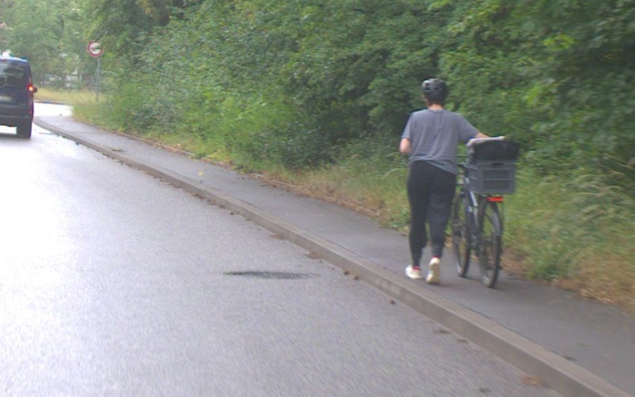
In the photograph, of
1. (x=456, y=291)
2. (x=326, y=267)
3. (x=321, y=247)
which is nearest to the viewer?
(x=456, y=291)

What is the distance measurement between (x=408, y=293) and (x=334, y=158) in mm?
17856

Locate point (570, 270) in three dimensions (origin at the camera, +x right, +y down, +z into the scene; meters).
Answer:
(2.00, 0.57, 18.42)

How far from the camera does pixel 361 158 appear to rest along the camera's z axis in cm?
3221

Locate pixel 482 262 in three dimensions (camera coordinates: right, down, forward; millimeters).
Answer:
(1328, 510, 18630)

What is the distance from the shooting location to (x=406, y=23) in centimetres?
2762

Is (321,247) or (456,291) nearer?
(456,291)

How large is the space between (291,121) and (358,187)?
831cm

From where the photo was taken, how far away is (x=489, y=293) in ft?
55.4

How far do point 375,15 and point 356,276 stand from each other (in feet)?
28.9

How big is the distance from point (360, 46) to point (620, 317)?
12.6m

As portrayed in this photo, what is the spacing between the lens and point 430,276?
60.4 feet

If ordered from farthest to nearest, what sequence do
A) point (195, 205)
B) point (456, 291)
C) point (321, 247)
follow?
point (195, 205) > point (321, 247) > point (456, 291)

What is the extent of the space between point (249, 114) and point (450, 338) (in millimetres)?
27726

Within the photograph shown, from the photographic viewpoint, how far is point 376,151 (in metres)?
33.2

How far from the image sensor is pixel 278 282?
1907cm

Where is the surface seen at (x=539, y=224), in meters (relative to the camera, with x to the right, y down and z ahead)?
(1.97, 0.23, 20.56)

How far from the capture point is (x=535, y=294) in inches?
667

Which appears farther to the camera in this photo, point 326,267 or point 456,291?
point 326,267

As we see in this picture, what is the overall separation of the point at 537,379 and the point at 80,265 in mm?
7974

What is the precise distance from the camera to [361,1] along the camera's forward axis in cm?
2794

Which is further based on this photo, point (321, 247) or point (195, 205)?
point (195, 205)

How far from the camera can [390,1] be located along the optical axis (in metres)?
28.6
